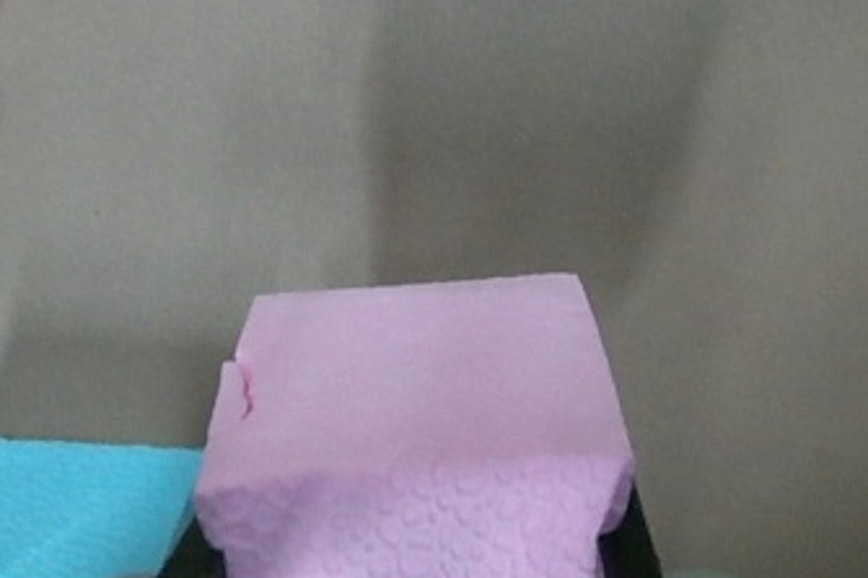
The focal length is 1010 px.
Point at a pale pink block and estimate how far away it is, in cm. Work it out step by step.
Pixel: (418, 467)
Edge pixels: (203, 523), (615, 518)
Span in pixels = √((615 − 203)² + (523 − 518)²) = 412 px
Real span ≈ 5.4 cm
Distance from the camera = focal length × real span ÷ span in pixels = 1010 × 5.4 ÷ 412 = 13.2 cm
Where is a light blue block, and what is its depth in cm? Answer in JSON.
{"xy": [22, 522], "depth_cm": 21.6}
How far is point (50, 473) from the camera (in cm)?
23.5
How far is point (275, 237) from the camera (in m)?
0.24
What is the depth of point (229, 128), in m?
0.24
